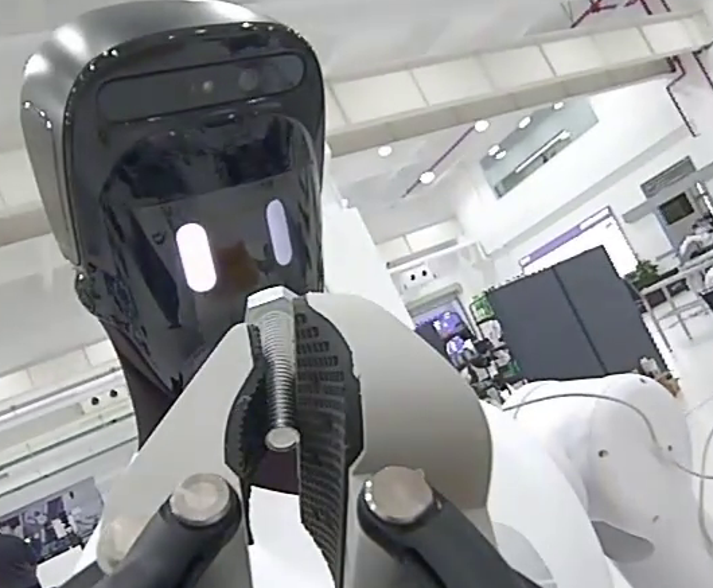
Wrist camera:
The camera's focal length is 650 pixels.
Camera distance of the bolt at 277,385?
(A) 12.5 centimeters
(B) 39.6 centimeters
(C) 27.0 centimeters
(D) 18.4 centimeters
A
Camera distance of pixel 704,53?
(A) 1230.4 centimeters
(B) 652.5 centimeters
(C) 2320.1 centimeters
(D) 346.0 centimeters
B
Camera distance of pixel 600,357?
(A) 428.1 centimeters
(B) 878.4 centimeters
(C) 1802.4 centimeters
A
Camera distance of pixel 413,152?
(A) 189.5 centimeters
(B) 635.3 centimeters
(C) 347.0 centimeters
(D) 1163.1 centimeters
B
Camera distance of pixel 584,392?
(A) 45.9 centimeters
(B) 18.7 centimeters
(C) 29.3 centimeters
A
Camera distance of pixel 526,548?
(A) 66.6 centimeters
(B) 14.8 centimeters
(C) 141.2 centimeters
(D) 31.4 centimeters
D
